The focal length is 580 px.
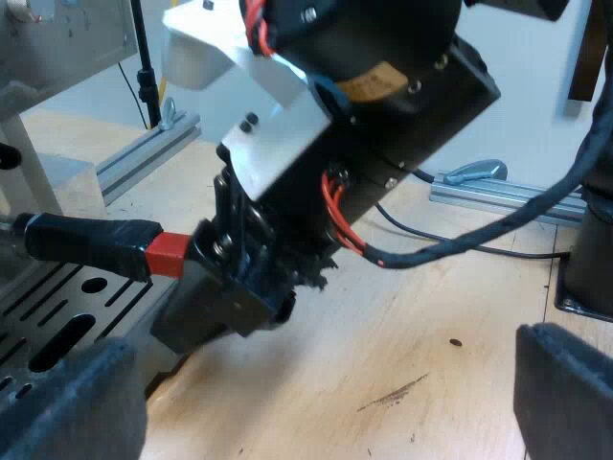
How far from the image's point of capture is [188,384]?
16.99 inches

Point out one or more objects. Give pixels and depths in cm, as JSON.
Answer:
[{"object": "wooden tabletop", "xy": [412, 335], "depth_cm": 47.4}]

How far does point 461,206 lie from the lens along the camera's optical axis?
638 mm

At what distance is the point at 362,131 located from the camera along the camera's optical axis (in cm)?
23.5

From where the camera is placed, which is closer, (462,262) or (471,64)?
(471,64)

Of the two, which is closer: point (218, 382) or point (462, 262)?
point (218, 382)

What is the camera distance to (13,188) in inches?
16.65

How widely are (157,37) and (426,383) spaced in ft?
3.519

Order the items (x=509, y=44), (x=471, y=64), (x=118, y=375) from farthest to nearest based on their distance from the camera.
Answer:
(x=509, y=44) → (x=471, y=64) → (x=118, y=375)

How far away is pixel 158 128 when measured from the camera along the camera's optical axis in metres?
0.737

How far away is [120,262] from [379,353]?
0.234 metres

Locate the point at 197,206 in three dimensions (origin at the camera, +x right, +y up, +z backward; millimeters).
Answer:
(-128, 41, -636)

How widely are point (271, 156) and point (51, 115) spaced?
2.286ft

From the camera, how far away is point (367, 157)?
0.795ft

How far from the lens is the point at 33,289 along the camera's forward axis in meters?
0.433

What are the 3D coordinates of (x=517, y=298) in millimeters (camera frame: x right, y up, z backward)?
(178, -48, -513)

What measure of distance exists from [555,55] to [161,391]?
2.368 ft

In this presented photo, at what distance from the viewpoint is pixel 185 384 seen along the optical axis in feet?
1.416
